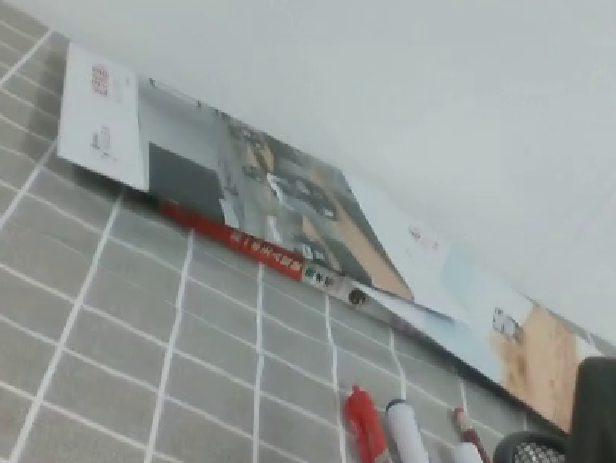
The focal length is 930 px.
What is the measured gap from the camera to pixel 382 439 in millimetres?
459

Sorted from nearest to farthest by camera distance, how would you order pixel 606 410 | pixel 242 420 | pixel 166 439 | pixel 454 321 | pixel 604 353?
1. pixel 606 410
2. pixel 166 439
3. pixel 242 420
4. pixel 454 321
5. pixel 604 353

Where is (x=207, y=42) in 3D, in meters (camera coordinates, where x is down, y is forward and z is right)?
(-0.150, 0.736, -0.080)

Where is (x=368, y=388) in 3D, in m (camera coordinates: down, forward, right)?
(0.088, 0.519, 0.034)

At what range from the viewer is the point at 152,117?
643 millimetres

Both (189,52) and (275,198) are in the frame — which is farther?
(189,52)

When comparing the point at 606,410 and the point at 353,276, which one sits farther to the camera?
the point at 353,276

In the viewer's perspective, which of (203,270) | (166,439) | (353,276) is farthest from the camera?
(353,276)

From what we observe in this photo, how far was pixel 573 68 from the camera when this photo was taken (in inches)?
29.29

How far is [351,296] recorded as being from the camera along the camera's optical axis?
59.4 centimetres

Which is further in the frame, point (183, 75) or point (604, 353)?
point (604, 353)

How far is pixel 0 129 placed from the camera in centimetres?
53.7

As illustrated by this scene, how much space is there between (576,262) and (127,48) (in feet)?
1.395

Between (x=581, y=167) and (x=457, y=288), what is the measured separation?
177mm

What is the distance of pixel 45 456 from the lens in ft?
1.105

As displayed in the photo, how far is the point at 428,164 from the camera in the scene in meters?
0.781

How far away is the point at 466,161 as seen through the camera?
2.560 feet

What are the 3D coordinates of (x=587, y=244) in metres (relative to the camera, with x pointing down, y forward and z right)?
(0.011, 0.812, 0.243)

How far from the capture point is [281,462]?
41.4 centimetres

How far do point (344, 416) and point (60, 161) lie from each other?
0.223 m

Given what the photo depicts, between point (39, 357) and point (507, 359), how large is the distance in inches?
13.74

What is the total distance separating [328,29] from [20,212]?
0.341 metres

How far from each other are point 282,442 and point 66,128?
0.762 ft
